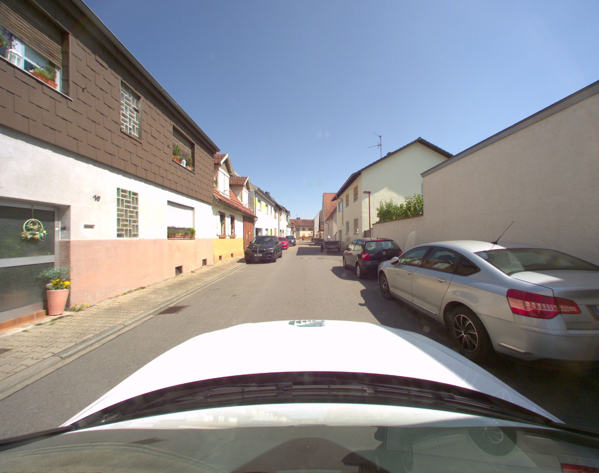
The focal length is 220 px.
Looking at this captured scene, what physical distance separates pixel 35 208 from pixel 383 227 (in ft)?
42.6

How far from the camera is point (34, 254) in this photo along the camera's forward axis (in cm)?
412

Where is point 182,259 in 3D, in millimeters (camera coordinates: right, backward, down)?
(-4647, -8629, 906)

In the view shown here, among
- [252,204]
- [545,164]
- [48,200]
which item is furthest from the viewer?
[252,204]

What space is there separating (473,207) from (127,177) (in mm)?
9456

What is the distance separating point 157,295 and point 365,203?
585 inches

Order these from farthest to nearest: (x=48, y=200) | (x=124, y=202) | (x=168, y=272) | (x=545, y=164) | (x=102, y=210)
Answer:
(x=168, y=272) > (x=124, y=202) > (x=102, y=210) > (x=545, y=164) > (x=48, y=200)

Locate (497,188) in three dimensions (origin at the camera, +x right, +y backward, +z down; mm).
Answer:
(4726, -5474, -1127)

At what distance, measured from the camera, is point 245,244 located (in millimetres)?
17944

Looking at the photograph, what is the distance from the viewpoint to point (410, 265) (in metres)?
4.43

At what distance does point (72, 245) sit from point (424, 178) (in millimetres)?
10520

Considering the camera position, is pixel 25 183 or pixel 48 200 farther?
pixel 48 200

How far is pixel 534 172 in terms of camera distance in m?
4.61

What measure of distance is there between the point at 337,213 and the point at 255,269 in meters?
20.5

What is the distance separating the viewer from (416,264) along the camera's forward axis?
4.13 m

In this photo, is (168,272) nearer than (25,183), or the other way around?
(25,183)

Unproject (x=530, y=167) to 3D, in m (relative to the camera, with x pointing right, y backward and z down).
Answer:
(4.73, -4.67, -1.39)

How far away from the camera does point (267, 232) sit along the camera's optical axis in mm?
27795

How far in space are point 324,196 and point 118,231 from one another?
126 feet

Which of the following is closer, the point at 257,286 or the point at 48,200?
the point at 48,200

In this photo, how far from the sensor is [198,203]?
10140mm

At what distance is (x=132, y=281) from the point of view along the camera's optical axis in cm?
603

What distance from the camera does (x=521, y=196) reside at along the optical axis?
16.0 feet
